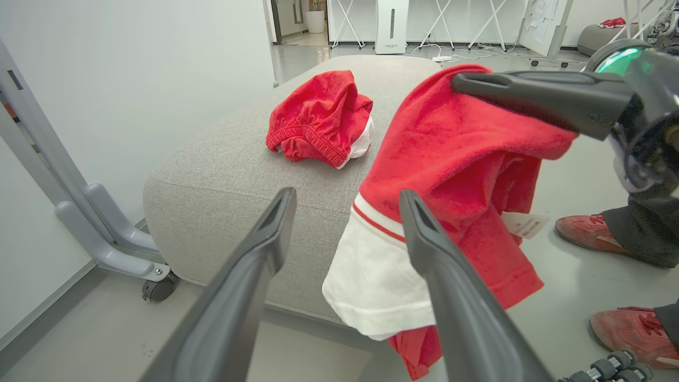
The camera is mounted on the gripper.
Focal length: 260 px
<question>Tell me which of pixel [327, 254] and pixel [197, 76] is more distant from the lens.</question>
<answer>pixel [197, 76]</answer>
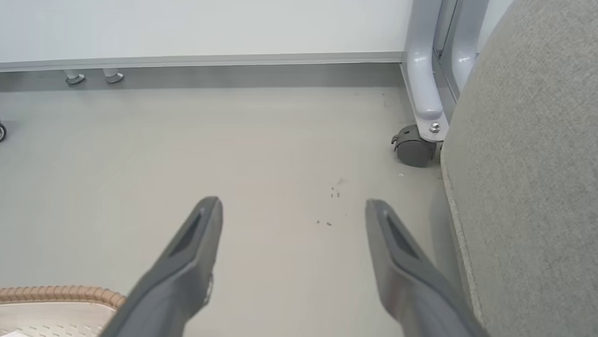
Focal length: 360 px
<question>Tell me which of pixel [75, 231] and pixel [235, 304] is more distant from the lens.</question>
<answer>pixel [75, 231]</answer>
